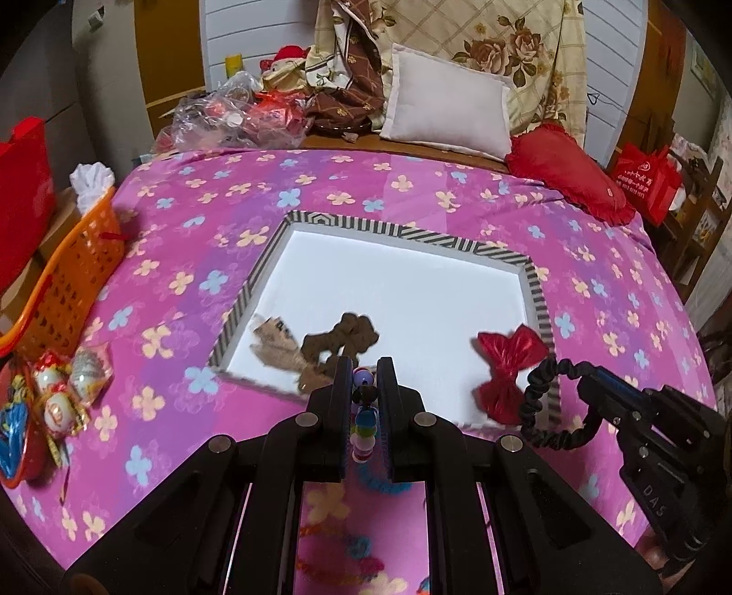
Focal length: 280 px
The depth gap between the spot at column 481, row 528 and the farther spot at column 324, row 66 is 23 inches.
The range from the camera to the spot at column 192, row 430 is 8 inches.
The distance separating the spot at column 572, row 308 and the spot at column 192, row 430 is roughly 19 inches.
The distance between the camera and the spot at column 337, row 159 comes out to 21 inches.
